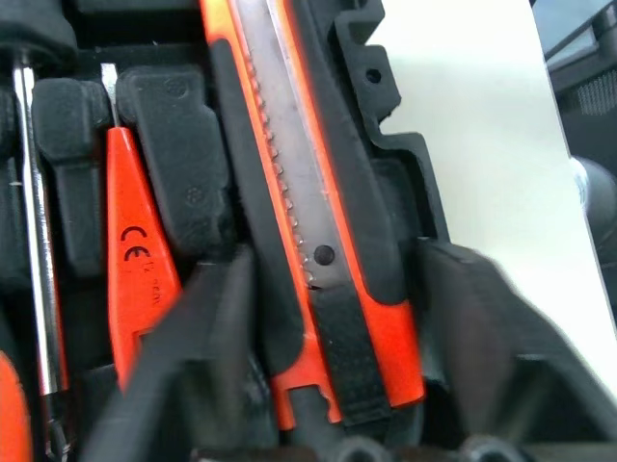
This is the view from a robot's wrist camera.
What is the distance between the camera and the spot at <176, 31>?
(A) 11.4 cm
(B) 5.7 cm
(A)

I'm wondering how far the spot at <391, 98> is from the spot at <347, 260>.
(A) 5.0 cm
(B) 2.7 cm
(C) 1.5 cm
(D) 0.8 cm
(A)

How far is the spot at <281, 63> to the spot at <243, 128>?
(A) 1.0 cm
(B) 4.3 cm
(C) 2.1 cm
(D) 0.5 cm
(C)

what depth is the spot at <243, 128> at
(A) 14.3 cm
(B) 10.2 cm
(B)

Distance from camera to the spot at <347, 260>: does it exceed 20 cm?
(A) Yes
(B) No
(B)

How far is it from the spot at <213, 41> over to the spot at <270, 346>?
(A) 8.4 cm
(B) 4.4 cm
(A)

